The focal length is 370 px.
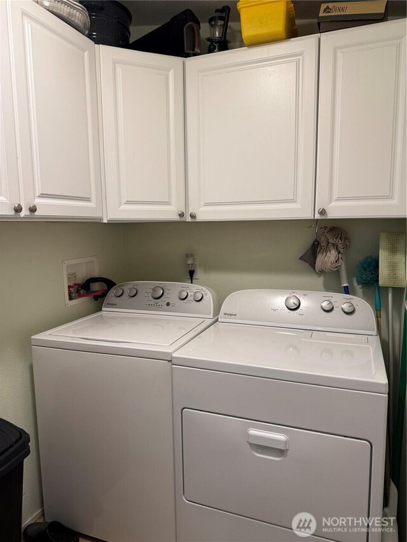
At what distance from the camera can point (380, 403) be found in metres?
1.08

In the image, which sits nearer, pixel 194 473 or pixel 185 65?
pixel 194 473

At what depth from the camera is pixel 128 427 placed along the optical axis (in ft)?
4.65

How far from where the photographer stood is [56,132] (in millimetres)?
1330

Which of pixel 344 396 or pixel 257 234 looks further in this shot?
pixel 257 234

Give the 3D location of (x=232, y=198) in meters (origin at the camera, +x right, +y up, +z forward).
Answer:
(0.13, 0.32, 1.63)

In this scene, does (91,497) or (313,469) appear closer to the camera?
(313,469)

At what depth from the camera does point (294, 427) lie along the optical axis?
3.90ft

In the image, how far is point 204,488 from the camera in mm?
1334

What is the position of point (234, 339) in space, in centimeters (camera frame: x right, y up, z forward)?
(13, -28, 150)

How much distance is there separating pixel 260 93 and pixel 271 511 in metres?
1.56

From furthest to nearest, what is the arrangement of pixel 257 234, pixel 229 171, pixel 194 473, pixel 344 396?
1. pixel 257 234
2. pixel 229 171
3. pixel 194 473
4. pixel 344 396

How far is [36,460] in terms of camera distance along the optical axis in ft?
5.47

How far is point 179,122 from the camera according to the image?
1.66 meters

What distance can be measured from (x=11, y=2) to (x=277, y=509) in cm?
182

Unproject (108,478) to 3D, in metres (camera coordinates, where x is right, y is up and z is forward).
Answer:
(-0.38, -0.83, 1.49)

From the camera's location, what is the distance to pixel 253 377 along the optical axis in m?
1.22

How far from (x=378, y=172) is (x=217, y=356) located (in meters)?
0.91

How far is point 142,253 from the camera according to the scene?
2.24 metres

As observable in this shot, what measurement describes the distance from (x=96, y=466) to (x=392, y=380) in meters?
1.34

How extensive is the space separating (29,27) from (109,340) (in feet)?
3.63

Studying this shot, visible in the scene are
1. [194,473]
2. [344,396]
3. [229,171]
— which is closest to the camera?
[344,396]

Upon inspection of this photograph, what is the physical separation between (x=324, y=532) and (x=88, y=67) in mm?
1864
